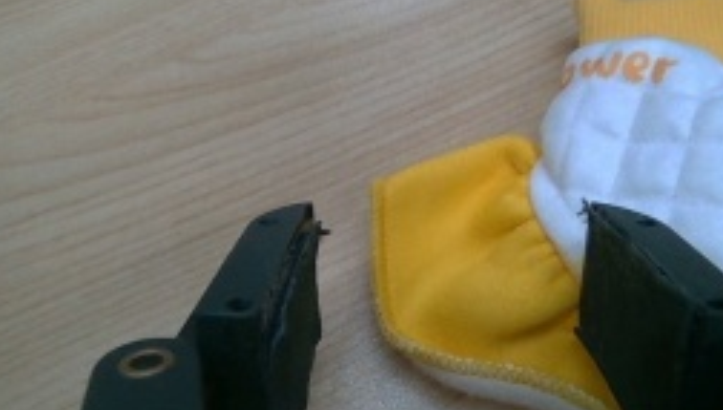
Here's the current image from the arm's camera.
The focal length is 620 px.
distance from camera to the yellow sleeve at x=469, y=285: 9.6 centimeters
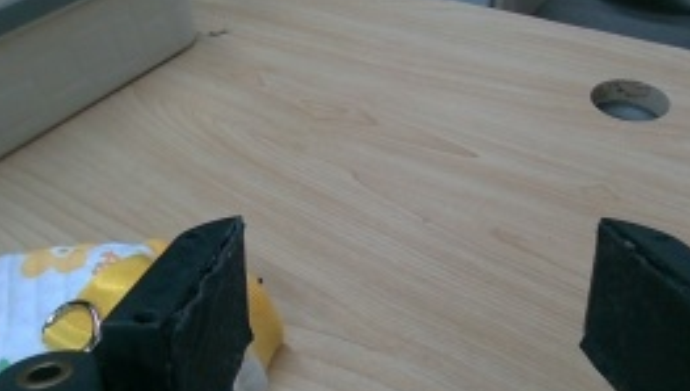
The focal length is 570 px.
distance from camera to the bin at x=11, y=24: 35.5 centimeters
